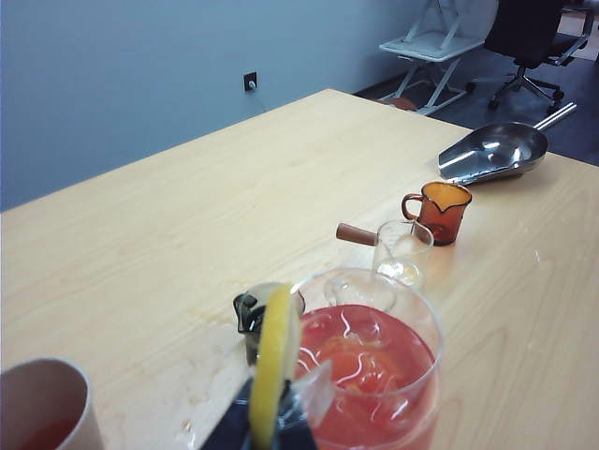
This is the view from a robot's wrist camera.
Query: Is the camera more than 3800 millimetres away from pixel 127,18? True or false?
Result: False.
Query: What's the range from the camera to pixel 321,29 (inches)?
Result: 101.5 inches.
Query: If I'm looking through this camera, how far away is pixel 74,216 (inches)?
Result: 22.3 inches.
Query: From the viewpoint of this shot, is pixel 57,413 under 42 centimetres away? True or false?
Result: True.
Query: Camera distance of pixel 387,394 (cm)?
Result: 16.7 centimetres.
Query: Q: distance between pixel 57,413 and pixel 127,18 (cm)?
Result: 172.6 centimetres.
